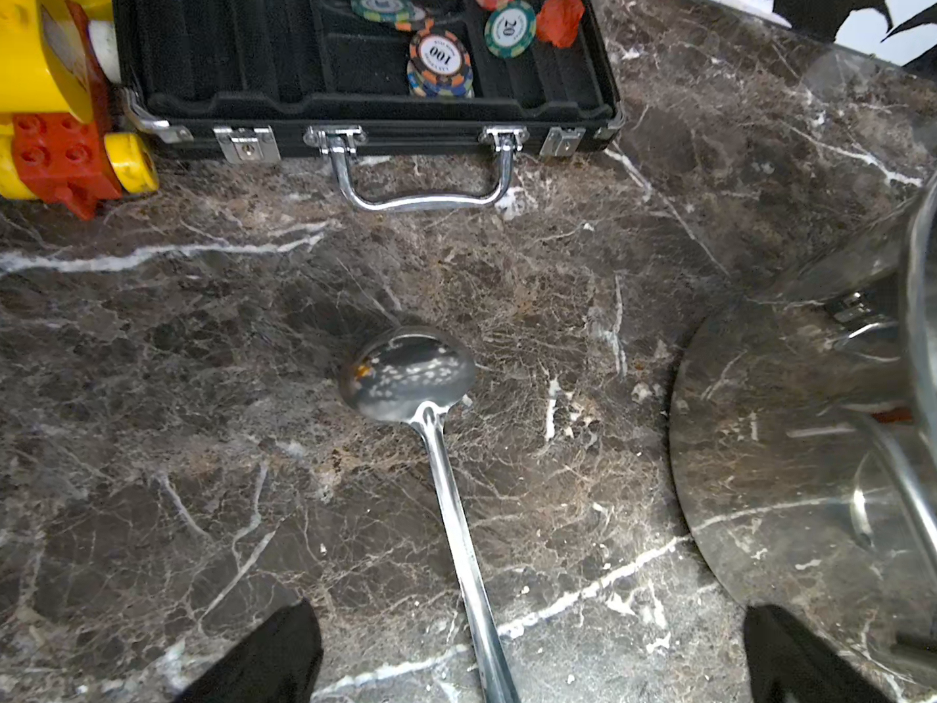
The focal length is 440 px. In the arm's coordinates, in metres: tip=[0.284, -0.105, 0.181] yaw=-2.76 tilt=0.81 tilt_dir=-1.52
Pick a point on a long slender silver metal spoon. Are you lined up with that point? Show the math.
Long slender silver metal spoon: at (452, 509)
Spot straight below the gripper: (433, 556)
Error right in the picture ≈ 0.008 m
Error up in the picture ≈ 0.024 m
Picture right, in the arm's axes = (cos(yaw), sin(yaw)) = (cos(-2.76), sin(-2.76)) = (-0.928, -0.372)
Picture up, in the arm's axes = (-sin(yaw), cos(yaw)) = (0.372, -0.928)
Move = error right × picture right + error up × picture up = 0.008 × (-0.928, -0.372) + 0.024 × (0.372, -0.928) = (0.002, -0.025) m
New position = tip + move = (0.284, -0.105) + (0.002, -0.025) = (0.286, -0.130) m
Distance to move = √(0.002² + (-0.025)²) = 0.025 m
Lined up (within 0.02 m)? 0.025 ≥ 0.02, so no
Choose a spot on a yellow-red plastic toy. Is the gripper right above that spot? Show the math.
Yellow-red plastic toy: at (25, 94)
Spot straight below the gripper: (433, 556)
Error right in the picture ≈ -0.188 m
Error up in the picture ≈ 0.183 m
Picture right, in the arm's axes = (cos(yaw), sin(yaw)) = (cos(-2.76), sin(-2.76)) = (-0.928, -0.372)
Picture up, in the arm's axes = (-sin(yaw), cos(yaw)) = (0.372, -0.928)
Move = error right × picture right + error up × picture up = -0.188 × (-0.928, -0.372) + 0.183 × (0.372, -0.928) = (0.243, -0.100) m
New position = tip + move = (0.284, -0.105) + (0.243, -0.100) = (0.527, -0.205) m
Distance to move = √(0.243² + (-0.100)²) = 0.263 m
Lined up (within 0.02 m)? 0.263 ≥ 0.02, so no
